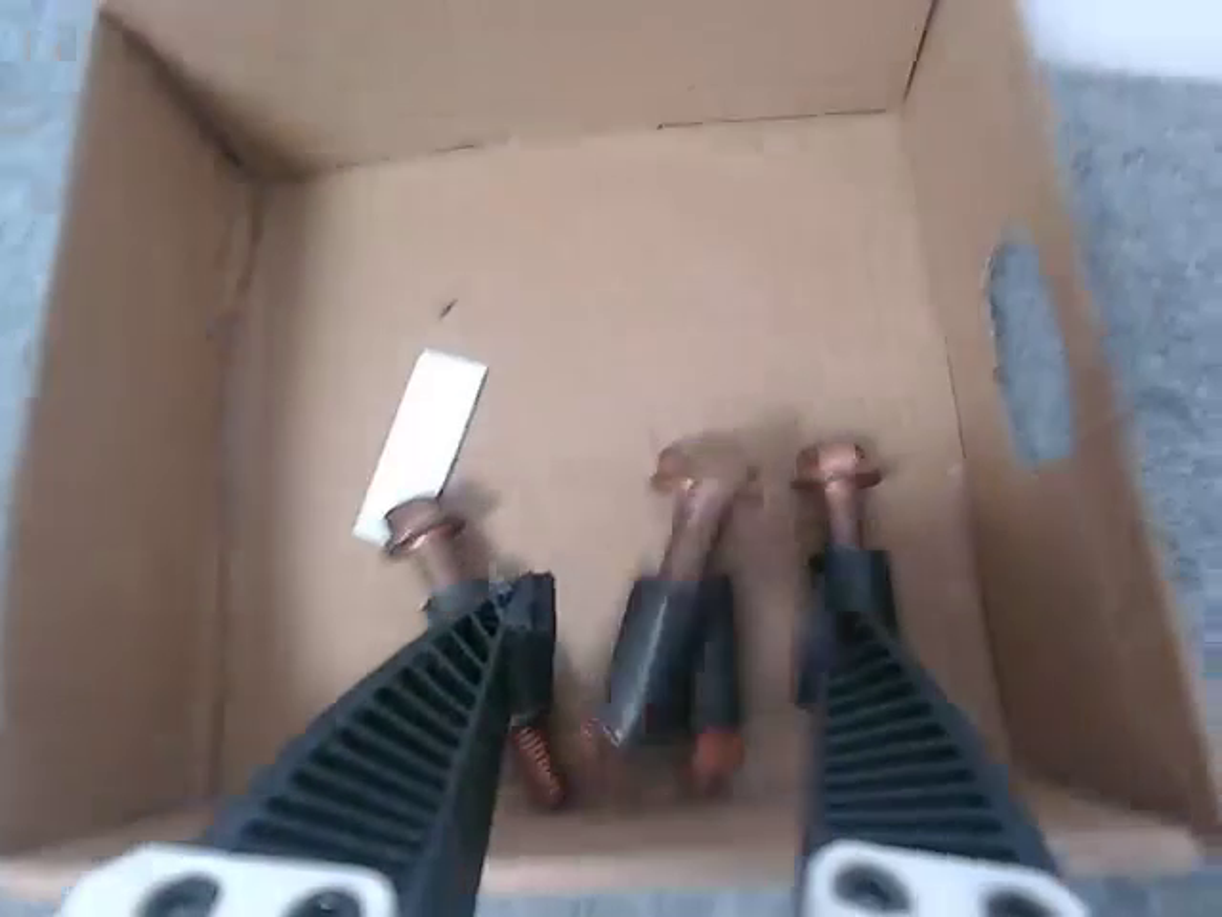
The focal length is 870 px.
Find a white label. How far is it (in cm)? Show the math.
Pixel: (424, 446)
Edges: (383, 549), (456, 356)
Apparent span = sqrt((456 - 383)^2 + (549 - 356)^2) = 206 px
Physical span: about 5.1 cm
Depth = focal length * physical span / apparent span = 870 * 5.1 / 206 = 21.5 cm
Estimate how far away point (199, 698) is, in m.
0.203
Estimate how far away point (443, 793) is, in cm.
8.9
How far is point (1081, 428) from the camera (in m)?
0.161
